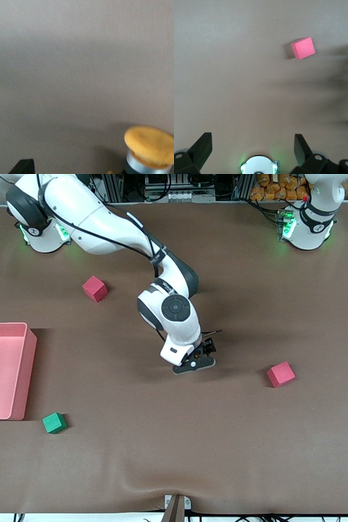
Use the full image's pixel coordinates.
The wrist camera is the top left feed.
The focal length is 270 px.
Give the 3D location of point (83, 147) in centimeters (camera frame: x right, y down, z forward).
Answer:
(-0.2, 4.4, 20.6)

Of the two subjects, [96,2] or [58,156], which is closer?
[96,2]

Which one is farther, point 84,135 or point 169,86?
point 84,135

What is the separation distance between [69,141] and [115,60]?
0.069 metres

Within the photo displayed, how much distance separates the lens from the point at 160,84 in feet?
0.605

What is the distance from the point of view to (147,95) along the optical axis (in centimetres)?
18.8

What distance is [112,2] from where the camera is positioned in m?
0.186

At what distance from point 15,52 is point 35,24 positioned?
27mm

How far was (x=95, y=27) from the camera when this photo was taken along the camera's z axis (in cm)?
19.2

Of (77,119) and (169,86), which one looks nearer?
(169,86)

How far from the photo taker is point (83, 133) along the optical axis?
205 mm

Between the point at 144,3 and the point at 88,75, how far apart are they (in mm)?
64

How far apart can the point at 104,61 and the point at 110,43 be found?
0.043 ft

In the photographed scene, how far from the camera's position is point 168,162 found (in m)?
0.167

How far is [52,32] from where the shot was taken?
0.664 ft

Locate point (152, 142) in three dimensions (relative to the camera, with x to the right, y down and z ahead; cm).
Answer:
(4.2, 3.6, 17.5)

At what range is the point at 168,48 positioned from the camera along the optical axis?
0.589ft
